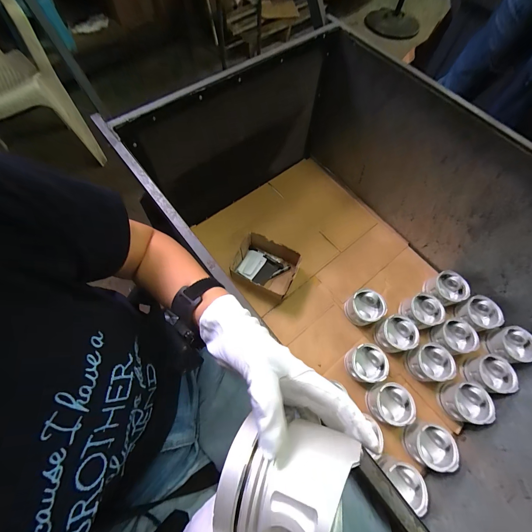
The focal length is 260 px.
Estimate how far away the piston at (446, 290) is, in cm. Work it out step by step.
Opposite edges: (431, 277), (465, 300)
Real size ≈ 13.6 cm
Apparent size = √((465 − 431)² + (300 − 277)²) = 41 px
Depth = focal length × real size / apparent size = 260 × 13.6 / 41 = 86.2 cm
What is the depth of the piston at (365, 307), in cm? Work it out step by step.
Opposite edges: (343, 308), (387, 308)
Real size ≈ 14.0 cm
Apparent size = 387 − 343 = 44 px
Depth = focal length × real size / apparent size = 260 × 14.0 / 44 = 82.7 cm
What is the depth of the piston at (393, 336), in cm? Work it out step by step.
Opposite edges: (373, 334), (419, 334)
Real size ≈ 14.2 cm
Apparent size = 419 − 373 = 46 px
Depth = focal length × real size / apparent size = 260 × 14.2 / 46 = 80.3 cm
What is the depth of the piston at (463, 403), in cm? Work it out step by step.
Opposite edges: (439, 403), (494, 403)
Real size ≈ 15.3 cm
Apparent size = 494 − 439 = 55 px
Depth = focal length × real size / apparent size = 260 × 15.3 / 55 = 72.3 cm
